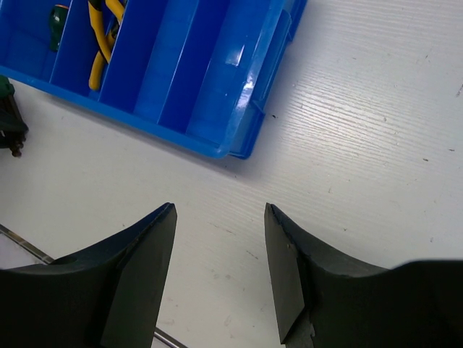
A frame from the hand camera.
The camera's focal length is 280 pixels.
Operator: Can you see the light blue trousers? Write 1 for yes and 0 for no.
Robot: 0
